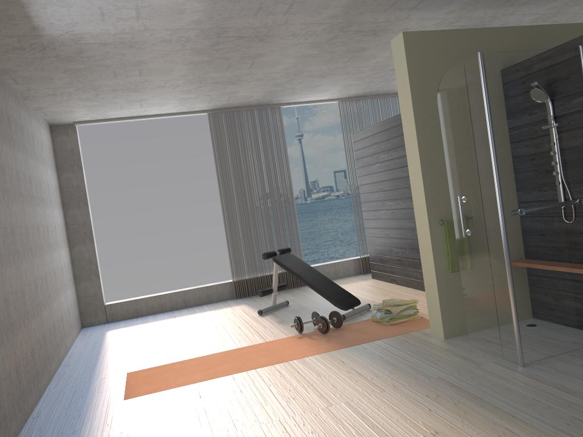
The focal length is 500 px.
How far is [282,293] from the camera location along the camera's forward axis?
23.9ft

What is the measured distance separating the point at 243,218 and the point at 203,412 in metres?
4.26

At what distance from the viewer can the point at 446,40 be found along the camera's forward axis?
13.6ft

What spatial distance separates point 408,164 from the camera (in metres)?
4.25

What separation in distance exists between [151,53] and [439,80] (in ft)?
8.15

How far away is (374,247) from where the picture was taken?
7200mm

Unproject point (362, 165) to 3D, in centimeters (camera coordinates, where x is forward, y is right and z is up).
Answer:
(717, 102, 76)

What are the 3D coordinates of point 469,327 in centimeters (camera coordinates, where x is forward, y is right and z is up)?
(380, 134, -82)

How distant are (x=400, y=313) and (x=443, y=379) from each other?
150 cm

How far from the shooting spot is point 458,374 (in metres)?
3.35

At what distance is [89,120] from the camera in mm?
6771

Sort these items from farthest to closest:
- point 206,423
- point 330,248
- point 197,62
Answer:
point 330,248, point 197,62, point 206,423

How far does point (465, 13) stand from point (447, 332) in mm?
2859

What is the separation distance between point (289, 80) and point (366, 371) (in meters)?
3.80

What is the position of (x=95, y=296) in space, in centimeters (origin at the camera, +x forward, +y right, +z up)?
(690, -267, -107)

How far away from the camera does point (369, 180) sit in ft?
23.1

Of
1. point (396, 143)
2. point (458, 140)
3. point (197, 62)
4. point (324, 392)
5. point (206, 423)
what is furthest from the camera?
point (396, 143)

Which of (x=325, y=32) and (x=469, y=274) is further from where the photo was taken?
(x=325, y=32)

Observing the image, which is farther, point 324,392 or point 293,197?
point 293,197

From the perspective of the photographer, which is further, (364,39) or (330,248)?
(330,248)

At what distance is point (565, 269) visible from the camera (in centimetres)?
342

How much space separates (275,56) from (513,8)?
7.44 feet

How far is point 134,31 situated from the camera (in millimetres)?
3885
